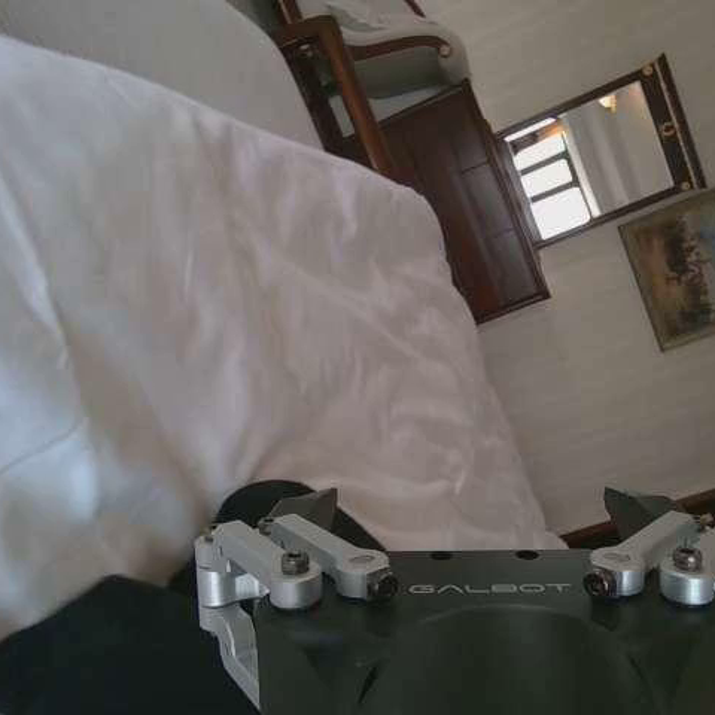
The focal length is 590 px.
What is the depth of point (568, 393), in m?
3.569
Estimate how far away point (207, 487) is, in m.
0.318
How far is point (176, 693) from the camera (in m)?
0.230
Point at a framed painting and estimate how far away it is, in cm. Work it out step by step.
Location: (684, 246)
Opposite edges: (670, 204), (713, 334)
Size in pixels = √((713 − 670)² + (334 − 204)²) = 137 px
Physical size ≈ 78.7 cm
Depth = focal length × physical size ÷ size in pixels = 590 × 78.7 ÷ 137 = 338.9 cm
